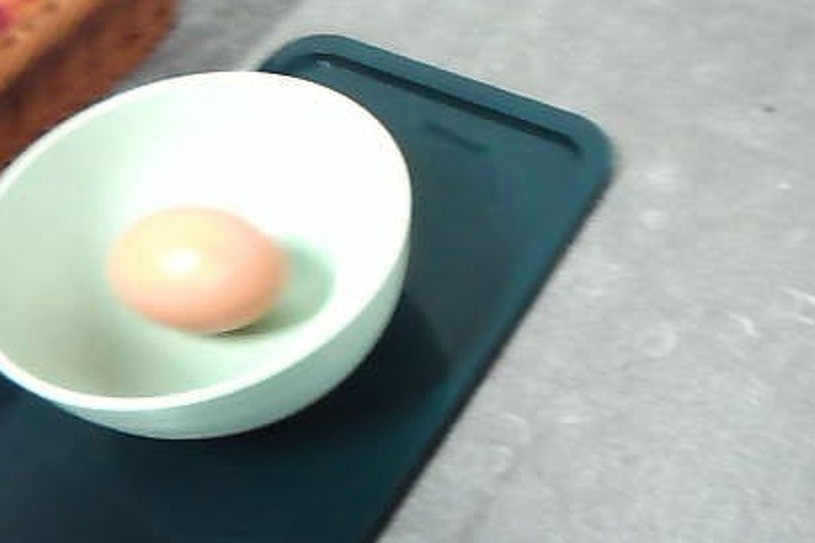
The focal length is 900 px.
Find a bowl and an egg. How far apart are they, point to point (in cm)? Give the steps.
Bowl: pixel (268, 146), depth ≈ 31.5 cm
Egg: pixel (192, 266), depth ≈ 27.8 cm
Difference in the image plane ≈ 4.8 cm
Depth difference = 31.5 - 27.8 = 3.7 cm
Straight-line distance = sqrt(difference in the image plane^2 + depth difference^2) = sqrt(4.8^2 + 3.7^2) = 6.1 cm
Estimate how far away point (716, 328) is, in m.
0.318
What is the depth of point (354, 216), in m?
0.307
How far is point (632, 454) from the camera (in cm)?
29.3
